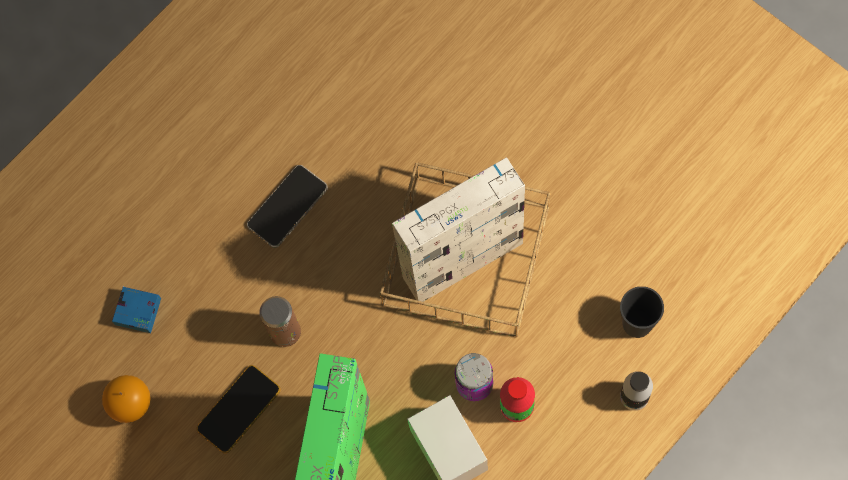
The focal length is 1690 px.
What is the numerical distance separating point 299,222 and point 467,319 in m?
0.338

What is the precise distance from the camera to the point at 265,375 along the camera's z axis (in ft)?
9.266

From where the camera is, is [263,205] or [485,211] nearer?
[485,211]

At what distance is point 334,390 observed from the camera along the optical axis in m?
2.515

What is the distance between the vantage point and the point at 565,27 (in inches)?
118.23

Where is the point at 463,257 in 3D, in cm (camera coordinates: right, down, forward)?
(6.5, 2.9, 276.0)

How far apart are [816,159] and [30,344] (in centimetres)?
138.1

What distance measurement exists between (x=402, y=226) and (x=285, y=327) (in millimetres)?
292

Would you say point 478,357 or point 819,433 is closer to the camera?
point 478,357

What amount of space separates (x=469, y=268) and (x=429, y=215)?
266mm

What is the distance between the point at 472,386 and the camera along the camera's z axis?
106.75 inches

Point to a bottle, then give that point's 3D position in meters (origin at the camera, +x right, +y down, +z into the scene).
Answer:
(636, 390), at (0.338, 0.239, 2.687)

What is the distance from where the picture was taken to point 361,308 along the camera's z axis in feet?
9.386

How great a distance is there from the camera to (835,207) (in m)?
2.878

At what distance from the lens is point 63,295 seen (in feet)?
9.488

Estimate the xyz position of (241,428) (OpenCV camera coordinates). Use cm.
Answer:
(-30.2, 31.2, 279.8)

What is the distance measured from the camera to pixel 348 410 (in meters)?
2.541

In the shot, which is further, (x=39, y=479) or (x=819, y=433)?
(x=819, y=433)

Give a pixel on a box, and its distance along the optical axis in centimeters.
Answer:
(448, 442), 268.8 centimeters
